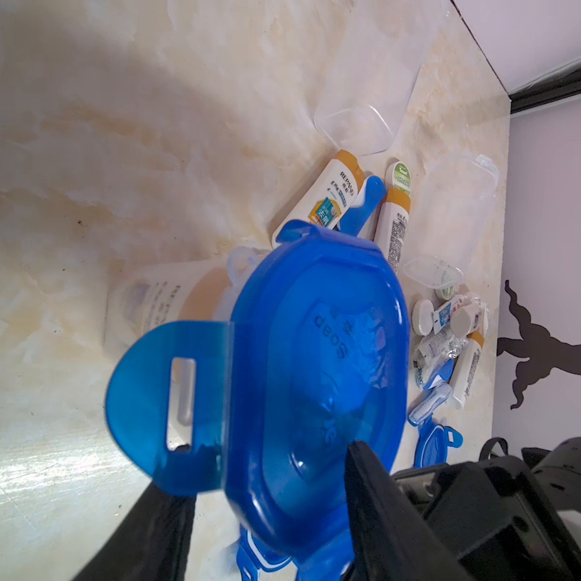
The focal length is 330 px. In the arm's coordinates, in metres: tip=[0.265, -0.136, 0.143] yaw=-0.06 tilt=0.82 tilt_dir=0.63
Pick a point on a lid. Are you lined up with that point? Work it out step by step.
Lid: at (310, 295)
Going straight down, the gripper lands at: (267, 462)
Offset right in the image ~ 0.008 m
Offset up in the image ~ 0.046 m
Image right, in the arm's axes = (cos(yaw), sin(yaw)) = (cos(-0.06), sin(-0.06)) = (0.998, -0.060)
Image up, in the arm's axes = (-sin(yaw), cos(yaw)) = (0.060, 0.998)
Move = offset right * image right + offset up * image up = 0.008 * (0.998, -0.060) + 0.046 * (0.060, 0.998) = (0.011, 0.045) m
Goal = tip + move = (0.265, -0.136) + (0.011, 0.045) = (0.276, -0.091) m
Distance to move = sqrt(0.011**2 + 0.045**2) = 0.046 m
Lined up (within 0.02 m)? 0.046 >= 0.02, so no
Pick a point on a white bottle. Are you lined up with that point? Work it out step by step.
White bottle: at (332, 192)
Going straight down, the gripper lands at: (267, 462)
Offset right in the image ~ 0.163 m
Offset up in the image ~ 0.123 m
Image right, in the arm's axes = (cos(yaw), sin(yaw)) = (cos(-0.06), sin(-0.06)) = (0.998, -0.060)
Image up, in the arm's axes = (-sin(yaw), cos(yaw)) = (0.060, 0.998)
Move = offset right * image right + offset up * image up = 0.163 * (0.998, -0.060) + 0.123 * (0.060, 0.998) = (0.170, 0.113) m
Goal = tip + move = (0.265, -0.136) + (0.170, 0.113) = (0.435, -0.023) m
Distance to move = sqrt(0.170**2 + 0.113**2) = 0.204 m
Lined up (within 0.02 m)? 0.204 >= 0.02, so no
